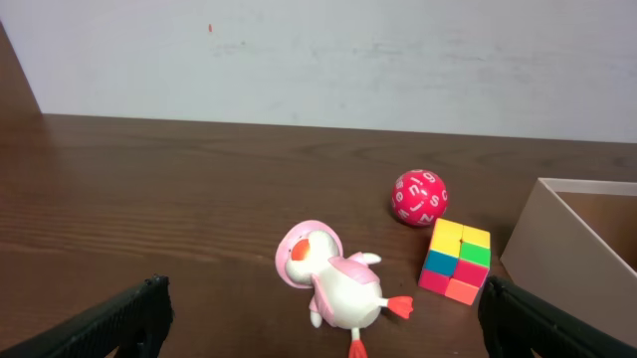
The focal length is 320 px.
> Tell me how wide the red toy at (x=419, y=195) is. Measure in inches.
roughly 2.3 inches
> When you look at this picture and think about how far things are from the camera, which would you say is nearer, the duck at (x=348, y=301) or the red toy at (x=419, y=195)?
The duck is closest.
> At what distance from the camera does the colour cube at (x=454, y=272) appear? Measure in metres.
The camera is 0.278 metres from the colour cube at (x=454, y=272).
